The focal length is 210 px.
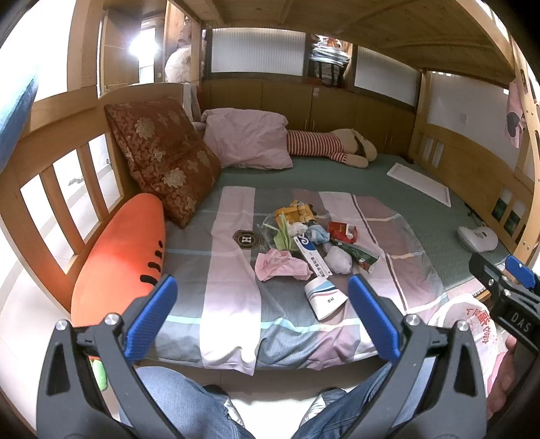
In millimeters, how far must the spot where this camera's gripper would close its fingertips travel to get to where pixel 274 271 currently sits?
370

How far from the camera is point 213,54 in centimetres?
118.5

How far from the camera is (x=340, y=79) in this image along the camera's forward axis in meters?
1.412

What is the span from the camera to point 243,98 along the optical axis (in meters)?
1.349

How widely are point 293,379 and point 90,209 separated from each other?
920 millimetres

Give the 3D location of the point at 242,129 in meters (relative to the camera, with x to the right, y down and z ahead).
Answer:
(-0.105, -0.489, 1.067)

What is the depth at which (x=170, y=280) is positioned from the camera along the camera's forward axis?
0.342ft

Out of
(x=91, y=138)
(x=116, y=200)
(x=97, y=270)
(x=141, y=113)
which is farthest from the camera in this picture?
(x=116, y=200)

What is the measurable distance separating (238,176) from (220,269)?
1.799 ft

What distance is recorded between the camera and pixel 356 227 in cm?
68.3

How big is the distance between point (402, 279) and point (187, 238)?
2.147 ft

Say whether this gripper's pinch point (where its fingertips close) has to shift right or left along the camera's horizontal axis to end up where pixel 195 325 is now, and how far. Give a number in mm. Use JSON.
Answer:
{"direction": "left", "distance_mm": 139}

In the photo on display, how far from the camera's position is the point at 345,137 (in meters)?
1.239

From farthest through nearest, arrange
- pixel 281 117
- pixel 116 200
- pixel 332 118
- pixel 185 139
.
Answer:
1. pixel 332 118
2. pixel 281 117
3. pixel 185 139
4. pixel 116 200

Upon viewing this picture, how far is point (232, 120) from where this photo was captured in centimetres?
108.3

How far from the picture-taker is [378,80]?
4.142 feet

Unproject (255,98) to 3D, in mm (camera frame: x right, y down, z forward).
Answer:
(-46, -882, 1355)

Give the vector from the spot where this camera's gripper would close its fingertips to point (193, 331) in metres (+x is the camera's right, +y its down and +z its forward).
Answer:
(-0.141, 0.199, 0.237)

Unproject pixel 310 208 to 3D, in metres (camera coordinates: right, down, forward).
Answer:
(0.148, -0.030, 0.624)

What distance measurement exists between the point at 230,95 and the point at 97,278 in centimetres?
145.2

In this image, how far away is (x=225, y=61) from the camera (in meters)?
1.230

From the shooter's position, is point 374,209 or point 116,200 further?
point 374,209

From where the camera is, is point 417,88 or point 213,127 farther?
point 417,88

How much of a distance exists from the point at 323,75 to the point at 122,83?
2.199m

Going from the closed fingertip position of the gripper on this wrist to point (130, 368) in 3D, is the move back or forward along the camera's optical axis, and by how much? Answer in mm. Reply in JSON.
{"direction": "back", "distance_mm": 84}

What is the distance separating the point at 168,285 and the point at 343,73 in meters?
1.975

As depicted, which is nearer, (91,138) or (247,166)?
(91,138)
